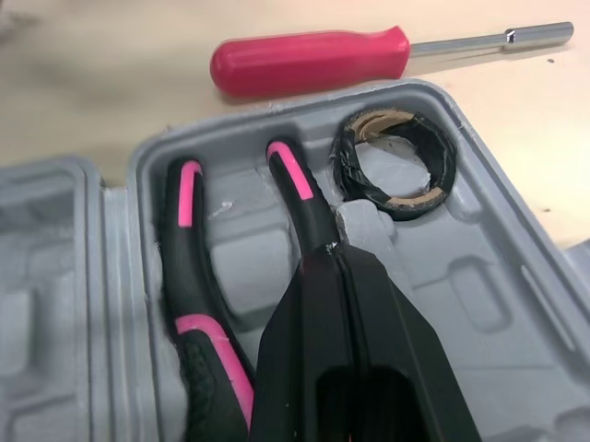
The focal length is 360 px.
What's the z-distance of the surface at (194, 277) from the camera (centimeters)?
10.4 cm, roughly.
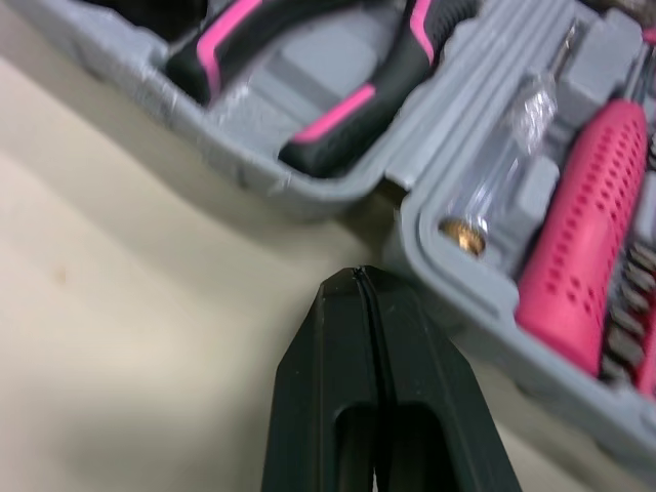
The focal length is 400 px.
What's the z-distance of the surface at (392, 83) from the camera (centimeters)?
10.3 cm, roughly.
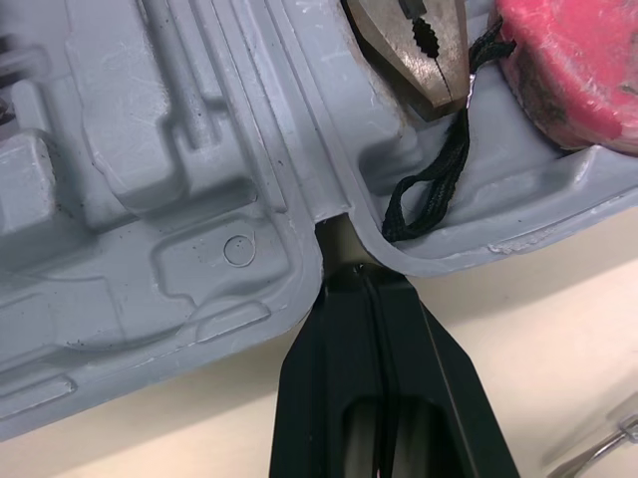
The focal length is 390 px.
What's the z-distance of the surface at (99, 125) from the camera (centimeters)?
9.1 cm, roughly.
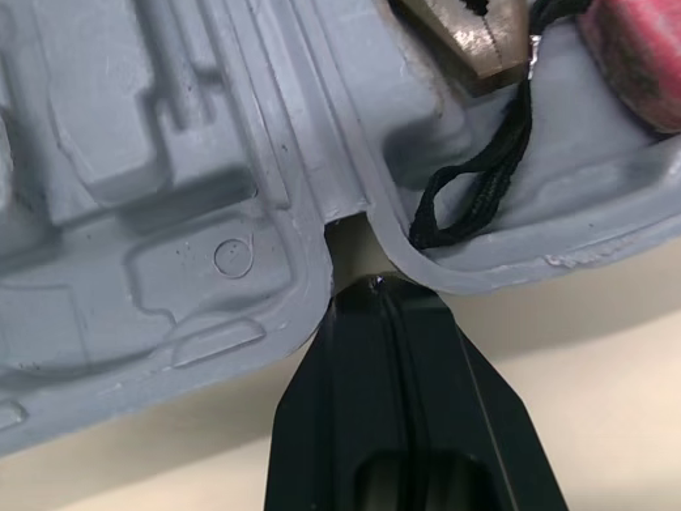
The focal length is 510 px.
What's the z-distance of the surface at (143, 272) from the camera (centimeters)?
10.7 cm, roughly.
